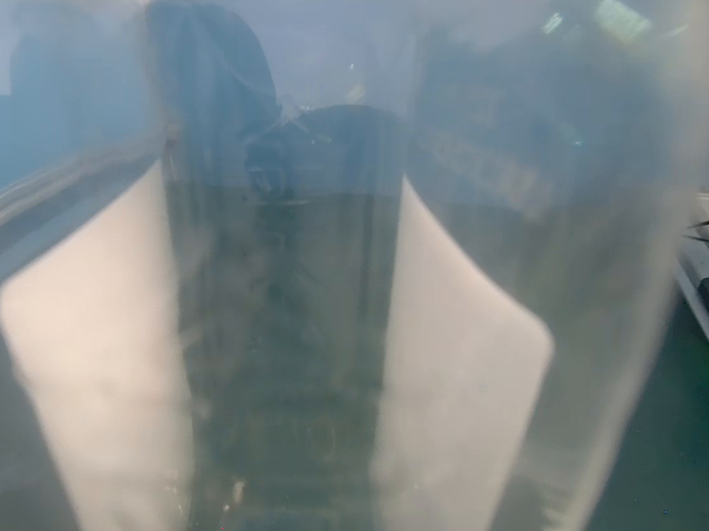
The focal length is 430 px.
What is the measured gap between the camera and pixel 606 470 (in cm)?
29.2

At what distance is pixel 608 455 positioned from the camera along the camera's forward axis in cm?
30.0

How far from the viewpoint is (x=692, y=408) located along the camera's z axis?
333mm

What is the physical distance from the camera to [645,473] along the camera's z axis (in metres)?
0.293

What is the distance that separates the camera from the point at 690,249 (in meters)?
0.479
